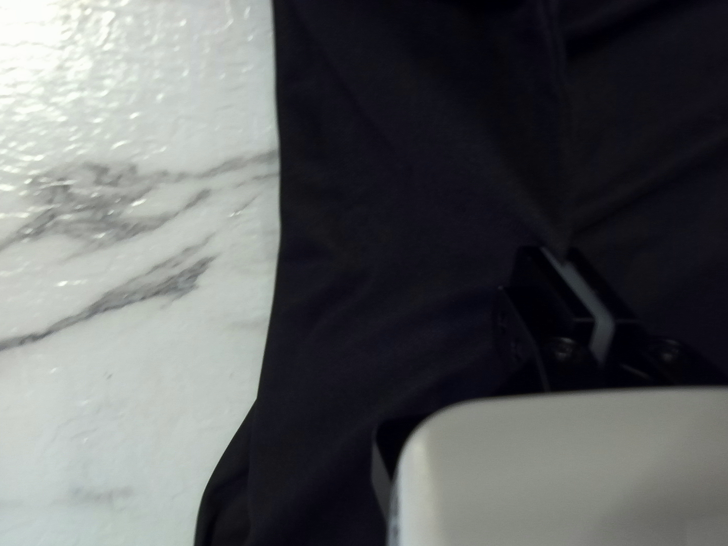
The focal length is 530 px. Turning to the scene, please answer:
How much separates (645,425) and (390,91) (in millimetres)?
165

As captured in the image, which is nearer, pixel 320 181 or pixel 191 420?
pixel 320 181

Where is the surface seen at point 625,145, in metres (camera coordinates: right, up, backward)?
(0.108, 0.053, -0.229)

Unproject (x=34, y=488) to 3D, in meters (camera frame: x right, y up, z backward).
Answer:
(-0.160, -0.105, -0.247)

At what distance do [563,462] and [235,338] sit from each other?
0.637 feet

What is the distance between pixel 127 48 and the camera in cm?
21.0

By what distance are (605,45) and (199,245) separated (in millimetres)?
190

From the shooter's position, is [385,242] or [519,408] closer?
[519,408]

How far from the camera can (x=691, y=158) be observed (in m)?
0.228

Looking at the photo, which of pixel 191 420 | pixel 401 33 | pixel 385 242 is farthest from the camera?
pixel 191 420

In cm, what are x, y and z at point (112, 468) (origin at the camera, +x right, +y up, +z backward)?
(-12.3, -9.5, -25.1)

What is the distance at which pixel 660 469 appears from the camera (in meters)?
0.071

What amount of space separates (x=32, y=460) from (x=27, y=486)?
1.4cm

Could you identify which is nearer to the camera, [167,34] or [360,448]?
[167,34]

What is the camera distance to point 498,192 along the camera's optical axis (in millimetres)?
212

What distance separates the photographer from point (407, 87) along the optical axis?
0.683ft

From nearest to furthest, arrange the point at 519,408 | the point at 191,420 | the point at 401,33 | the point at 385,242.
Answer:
the point at 519,408
the point at 401,33
the point at 385,242
the point at 191,420

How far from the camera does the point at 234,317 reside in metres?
0.243

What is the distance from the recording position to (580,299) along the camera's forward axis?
0.131m

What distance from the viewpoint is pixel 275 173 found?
231mm

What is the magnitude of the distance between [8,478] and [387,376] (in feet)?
0.620

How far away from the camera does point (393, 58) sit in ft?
0.680
